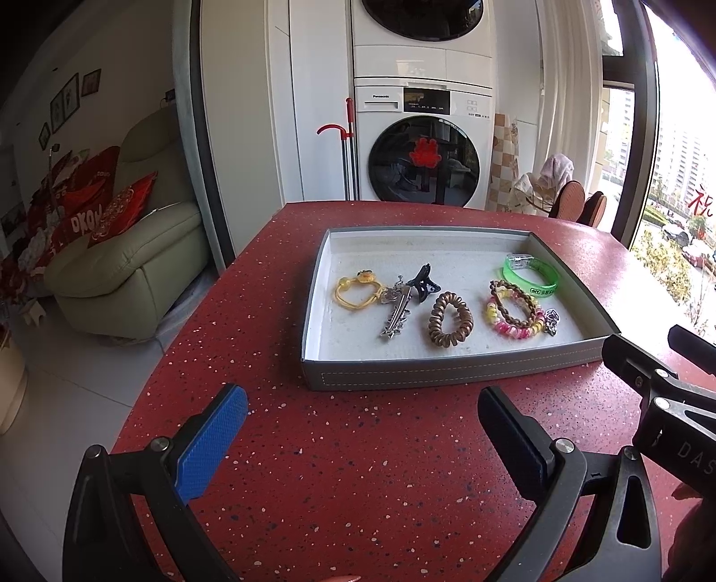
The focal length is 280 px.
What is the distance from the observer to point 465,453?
15.7 cm

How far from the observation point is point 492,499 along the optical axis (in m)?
0.13

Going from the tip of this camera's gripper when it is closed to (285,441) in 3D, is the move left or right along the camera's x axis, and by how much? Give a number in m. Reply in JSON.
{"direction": "left", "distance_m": 0.052}

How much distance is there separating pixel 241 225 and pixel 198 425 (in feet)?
3.58

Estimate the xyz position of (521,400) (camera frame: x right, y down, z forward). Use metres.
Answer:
(0.127, 0.074, 0.183)

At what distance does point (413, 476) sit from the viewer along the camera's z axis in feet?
0.49

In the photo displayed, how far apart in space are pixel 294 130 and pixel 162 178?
0.71 m

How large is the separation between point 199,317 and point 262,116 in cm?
81.0

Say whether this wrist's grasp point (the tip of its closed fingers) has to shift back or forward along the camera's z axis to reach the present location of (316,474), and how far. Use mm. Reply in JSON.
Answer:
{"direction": "forward", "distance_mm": 22}

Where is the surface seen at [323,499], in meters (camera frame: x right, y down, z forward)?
(-0.023, 0.119, 0.139)

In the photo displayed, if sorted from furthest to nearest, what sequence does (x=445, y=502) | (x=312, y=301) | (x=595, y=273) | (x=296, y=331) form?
(x=595, y=273)
(x=296, y=331)
(x=312, y=301)
(x=445, y=502)

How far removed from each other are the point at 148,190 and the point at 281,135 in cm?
76.5

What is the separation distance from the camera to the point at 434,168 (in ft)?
3.54

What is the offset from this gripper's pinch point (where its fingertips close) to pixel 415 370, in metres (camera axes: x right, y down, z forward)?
(0.038, 0.010, 0.053)

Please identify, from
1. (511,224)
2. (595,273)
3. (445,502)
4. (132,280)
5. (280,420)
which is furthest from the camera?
(132,280)

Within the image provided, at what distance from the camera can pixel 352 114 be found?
79.7 cm

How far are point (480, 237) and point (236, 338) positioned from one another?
1.070 ft

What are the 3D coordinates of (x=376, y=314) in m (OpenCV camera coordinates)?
(0.014, 0.007, 0.264)

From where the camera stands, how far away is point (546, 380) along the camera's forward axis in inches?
7.60

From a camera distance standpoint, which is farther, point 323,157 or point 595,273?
point 323,157

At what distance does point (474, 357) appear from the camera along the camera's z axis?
0.18m

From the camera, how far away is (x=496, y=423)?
89 mm

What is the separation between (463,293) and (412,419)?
155 millimetres

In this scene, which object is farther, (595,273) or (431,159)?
(431,159)

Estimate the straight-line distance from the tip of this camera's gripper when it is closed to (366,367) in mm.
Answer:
50

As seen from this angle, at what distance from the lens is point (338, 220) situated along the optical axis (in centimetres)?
45.6

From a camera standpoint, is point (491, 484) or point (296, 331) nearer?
point (491, 484)
